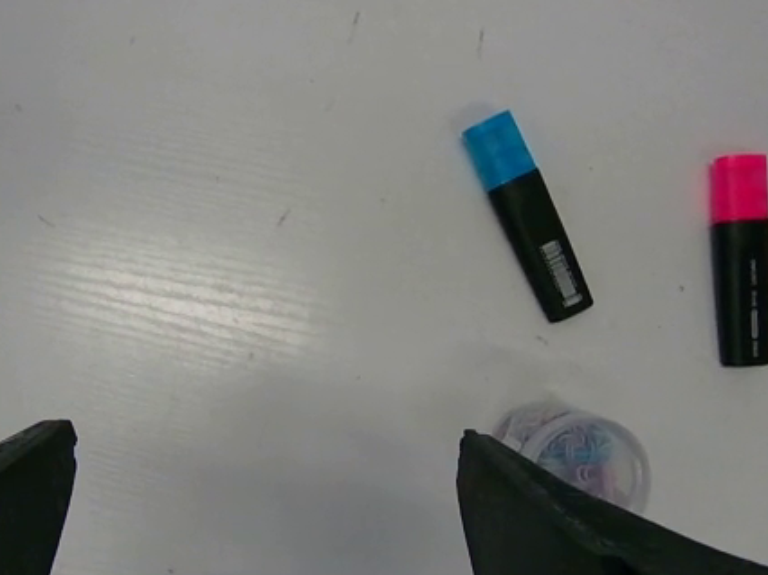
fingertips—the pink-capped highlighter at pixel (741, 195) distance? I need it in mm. Roughly 316 mm
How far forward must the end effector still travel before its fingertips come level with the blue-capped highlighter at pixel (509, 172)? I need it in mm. Roughly 207 mm
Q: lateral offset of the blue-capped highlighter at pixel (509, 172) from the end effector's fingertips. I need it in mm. Right by 110 mm
